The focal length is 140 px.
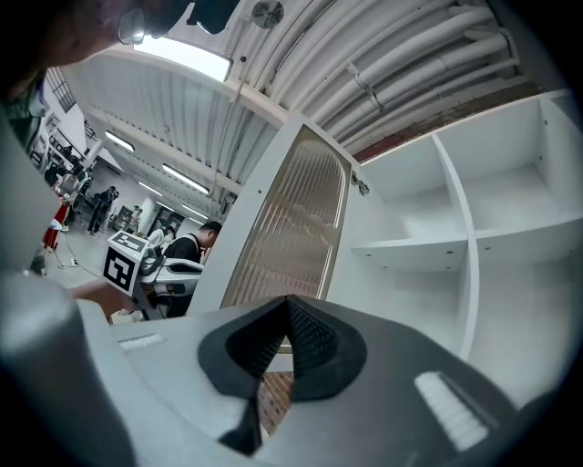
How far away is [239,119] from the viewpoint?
1333 mm

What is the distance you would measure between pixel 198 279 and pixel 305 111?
1.572 metres

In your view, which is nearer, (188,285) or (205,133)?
(188,285)

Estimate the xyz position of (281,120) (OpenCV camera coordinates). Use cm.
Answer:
(-8.2, -102.9, 107.6)

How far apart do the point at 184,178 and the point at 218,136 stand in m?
1.292

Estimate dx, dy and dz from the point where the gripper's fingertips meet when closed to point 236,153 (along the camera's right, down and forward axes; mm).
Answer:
(-849, -1283, 1814)

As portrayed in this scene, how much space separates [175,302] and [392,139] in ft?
4.248

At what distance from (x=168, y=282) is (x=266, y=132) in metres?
1.818

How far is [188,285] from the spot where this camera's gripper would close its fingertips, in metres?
0.178

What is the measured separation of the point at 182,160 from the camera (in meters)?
2.177

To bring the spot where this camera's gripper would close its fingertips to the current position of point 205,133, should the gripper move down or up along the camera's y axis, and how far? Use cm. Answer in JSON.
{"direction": "up", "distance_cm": 153.6}

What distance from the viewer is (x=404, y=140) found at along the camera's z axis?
630 mm

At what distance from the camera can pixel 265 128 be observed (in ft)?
4.572

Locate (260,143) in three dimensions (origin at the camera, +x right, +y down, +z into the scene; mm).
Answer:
(-397, -1175, 1635)

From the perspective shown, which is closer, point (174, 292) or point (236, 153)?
point (174, 292)

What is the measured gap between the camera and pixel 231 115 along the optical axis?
1.289 meters

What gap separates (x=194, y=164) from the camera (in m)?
2.281

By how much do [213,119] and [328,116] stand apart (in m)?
1.560

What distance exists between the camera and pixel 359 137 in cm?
85.2

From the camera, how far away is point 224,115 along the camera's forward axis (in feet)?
4.262

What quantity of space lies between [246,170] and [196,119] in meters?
1.134

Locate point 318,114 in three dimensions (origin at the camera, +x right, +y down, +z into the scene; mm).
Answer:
(195, -827, 790)

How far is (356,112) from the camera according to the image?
2.243ft
